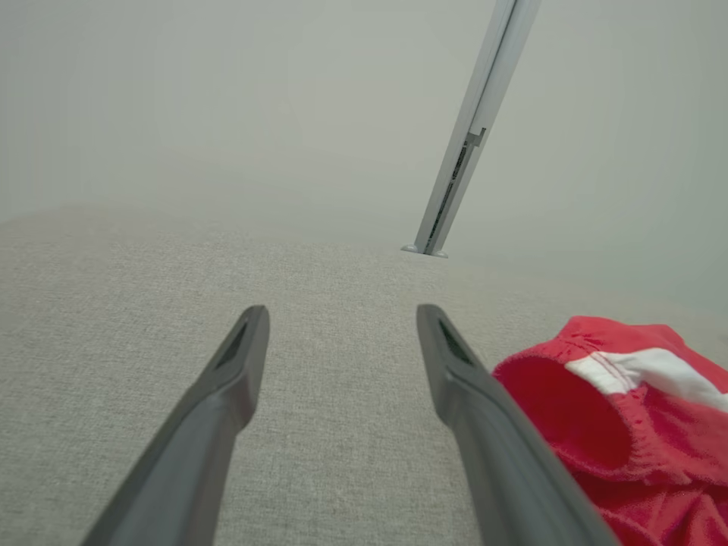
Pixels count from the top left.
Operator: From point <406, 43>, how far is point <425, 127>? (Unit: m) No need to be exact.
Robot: 0.14 m
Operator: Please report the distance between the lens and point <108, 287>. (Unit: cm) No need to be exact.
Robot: 27 cm
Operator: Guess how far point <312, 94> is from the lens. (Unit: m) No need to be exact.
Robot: 0.65 m
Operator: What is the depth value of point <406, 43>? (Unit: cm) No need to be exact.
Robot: 62 cm
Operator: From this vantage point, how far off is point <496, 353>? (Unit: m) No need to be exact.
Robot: 0.30 m
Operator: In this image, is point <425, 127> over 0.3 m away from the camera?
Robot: yes
